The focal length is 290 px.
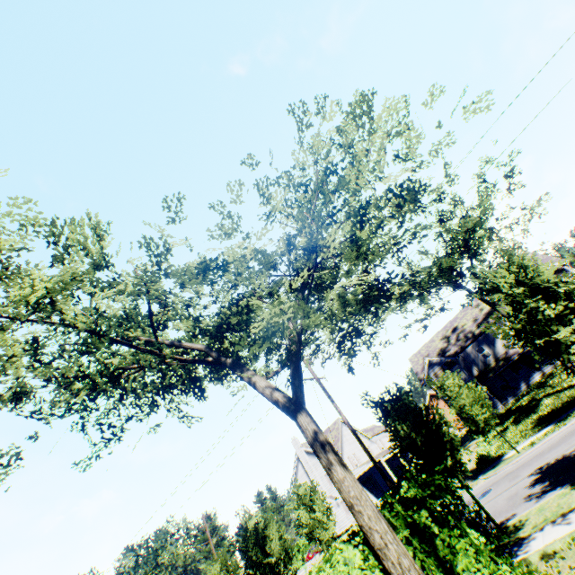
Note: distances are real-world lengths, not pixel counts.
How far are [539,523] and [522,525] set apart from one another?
0.91 metres

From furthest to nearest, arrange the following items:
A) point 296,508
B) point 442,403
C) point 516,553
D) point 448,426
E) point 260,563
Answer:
point 442,403, point 296,508, point 260,563, point 448,426, point 516,553

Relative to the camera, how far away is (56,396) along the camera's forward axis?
10.1 m

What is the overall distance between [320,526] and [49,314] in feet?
93.9

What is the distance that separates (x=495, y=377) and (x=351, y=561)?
36.9 m

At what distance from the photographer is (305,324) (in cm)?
628

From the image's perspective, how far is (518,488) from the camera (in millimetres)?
13570

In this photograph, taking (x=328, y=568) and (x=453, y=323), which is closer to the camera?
(x=328, y=568)

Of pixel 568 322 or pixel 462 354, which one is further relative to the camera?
pixel 462 354

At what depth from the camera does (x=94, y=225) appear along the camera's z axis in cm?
585

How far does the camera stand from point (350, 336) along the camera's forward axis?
6.88 meters

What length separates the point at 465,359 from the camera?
3528 cm

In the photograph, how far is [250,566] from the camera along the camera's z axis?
52.0 feet

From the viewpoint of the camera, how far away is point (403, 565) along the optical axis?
4.70 meters

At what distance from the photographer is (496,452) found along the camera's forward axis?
2253 centimetres

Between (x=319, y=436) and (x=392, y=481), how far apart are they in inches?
1822

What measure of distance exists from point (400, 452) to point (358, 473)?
3100cm

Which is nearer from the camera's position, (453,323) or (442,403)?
(453,323)

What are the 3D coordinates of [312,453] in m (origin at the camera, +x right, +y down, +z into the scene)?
(3.59, 24.05, 41.72)

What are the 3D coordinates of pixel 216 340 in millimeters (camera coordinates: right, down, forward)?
(-2530, 1917, 10312)

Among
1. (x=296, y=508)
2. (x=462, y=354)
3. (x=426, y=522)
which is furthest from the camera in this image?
(x=462, y=354)

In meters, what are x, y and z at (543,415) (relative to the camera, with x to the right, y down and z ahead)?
(19.34, 9.69, 21.75)

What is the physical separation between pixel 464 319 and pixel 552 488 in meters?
31.3
